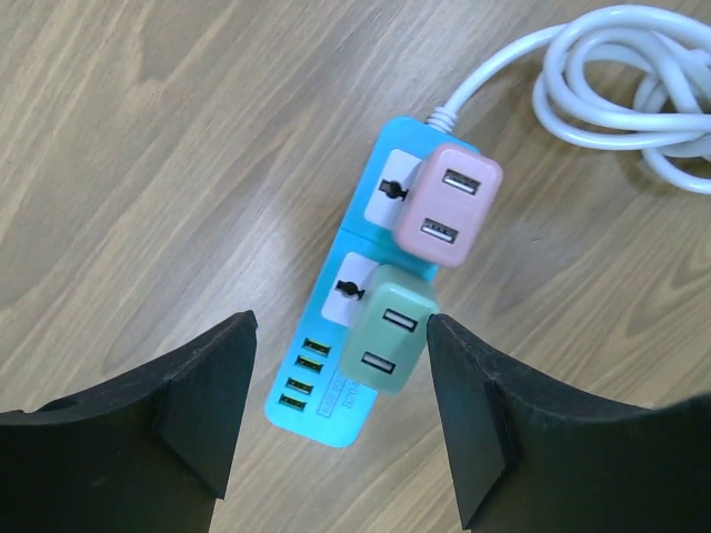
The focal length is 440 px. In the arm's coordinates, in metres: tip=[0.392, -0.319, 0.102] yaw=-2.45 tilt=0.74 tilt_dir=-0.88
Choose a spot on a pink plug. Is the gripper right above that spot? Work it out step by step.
Pink plug: pixel (448, 205)
Spot straight below the gripper: (346, 292)
Error right in the picture ≈ 0.036 m
Error up in the picture ≈ 0.039 m
Picture right, in the arm's axes = (cos(yaw), sin(yaw)) = (cos(-2.45), sin(-2.45)) = (-0.770, -0.638)
Picture up, in the arm's axes = (-sin(yaw), cos(yaw)) = (0.638, -0.770)
Move = error right × picture right + error up × picture up = 0.036 × (-0.770, -0.638) + 0.039 × (0.638, -0.770) = (-0.003, -0.053) m
Target = tip + move = (0.392, -0.319) + (-0.003, -0.053) = (0.389, -0.372) m
Distance to move = √((-0.003)² + (-0.053)²) = 0.053 m
Lined up (within 0.02 m)? 0.053 ≥ 0.02, so no
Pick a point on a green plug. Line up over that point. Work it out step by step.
Green plug: pixel (386, 339)
Spot straight below the gripper: (346, 292)
Error right in the picture ≈ 0.015 m
Error up in the picture ≈ -0.009 m
Picture right, in the arm's axes = (cos(yaw), sin(yaw)) = (cos(-2.45), sin(-2.45)) = (-0.770, -0.638)
Picture up, in the arm's axes = (-sin(yaw), cos(yaw)) = (0.638, -0.770)
Move = error right × picture right + error up × picture up = 0.015 × (-0.770, -0.638) + (-0.009) × (0.638, -0.770) = (-0.017, -0.003) m
Target = tip + move = (0.392, -0.319) + (-0.017, -0.003) = (0.375, -0.322) m
Distance to move = √((-0.017)² + (-0.003)²) = 0.017 m
Lined up already (within 0.02 m)? 0.017 < 0.02, so yes
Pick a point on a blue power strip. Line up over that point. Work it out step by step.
Blue power strip: pixel (311, 390)
Spot straight below the gripper: (346, 292)
Error right in the picture ≈ -0.018 m
Error up in the picture ≈ -0.049 m
Picture right, in the arm's axes = (cos(yaw), sin(yaw)) = (cos(-2.45), sin(-2.45)) = (-0.770, -0.638)
Picture up, in the arm's axes = (-sin(yaw), cos(yaw)) = (0.638, -0.770)
Move = error right × picture right + error up × picture up = -0.018 × (-0.770, -0.638) + (-0.049) × (0.638, -0.770) = (-0.017, 0.049) m
Target = tip + move = (0.392, -0.319) + (-0.017, 0.049) = (0.375, -0.270) m
Distance to move = √((-0.017)² + 0.049²) = 0.052 m
Lined up already (within 0.02 m)? 0.052 ≥ 0.02, so no
